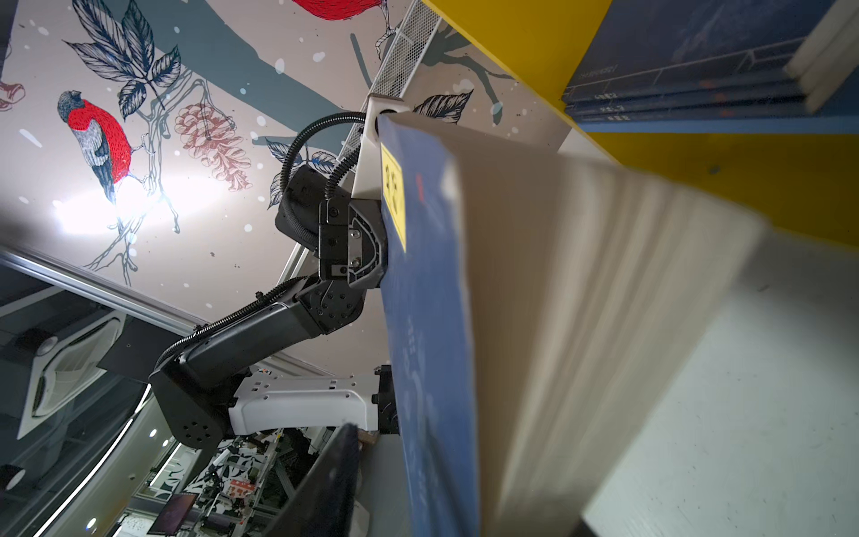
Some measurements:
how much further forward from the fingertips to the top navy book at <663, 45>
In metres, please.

0.158 m

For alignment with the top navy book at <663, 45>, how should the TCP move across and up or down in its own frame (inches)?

5.8 in right; 4.6 in up

